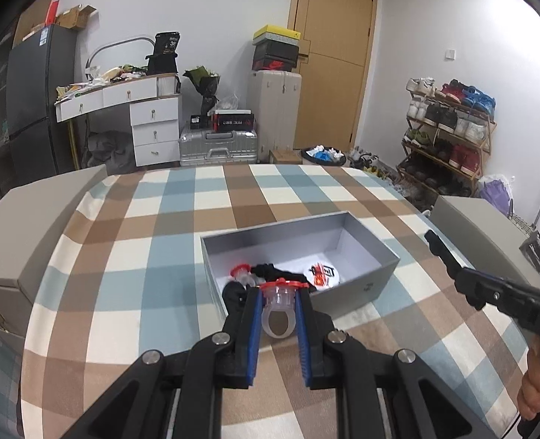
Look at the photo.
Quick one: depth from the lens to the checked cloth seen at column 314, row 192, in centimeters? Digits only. 45.9
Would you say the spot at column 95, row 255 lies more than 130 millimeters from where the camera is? yes
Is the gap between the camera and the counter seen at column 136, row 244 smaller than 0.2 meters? no
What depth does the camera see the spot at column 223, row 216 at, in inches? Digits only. 14.2
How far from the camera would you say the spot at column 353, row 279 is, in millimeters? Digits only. 181
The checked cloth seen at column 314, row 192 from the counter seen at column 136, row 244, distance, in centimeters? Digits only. 34.2
